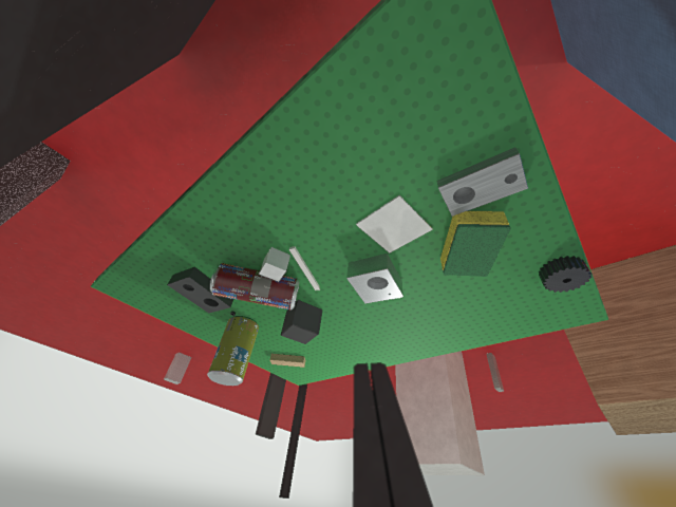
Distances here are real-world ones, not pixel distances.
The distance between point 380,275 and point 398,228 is 7.5 cm.
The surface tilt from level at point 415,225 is 0 deg.
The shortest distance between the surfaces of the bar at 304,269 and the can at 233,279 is 1.5 cm.
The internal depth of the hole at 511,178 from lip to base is 0.7 cm.
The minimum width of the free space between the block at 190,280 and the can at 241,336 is 5.0 cm.
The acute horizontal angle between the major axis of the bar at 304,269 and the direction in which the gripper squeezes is 72 deg.
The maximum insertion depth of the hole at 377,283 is 1.3 cm.
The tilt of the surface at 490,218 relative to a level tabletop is 89 deg.
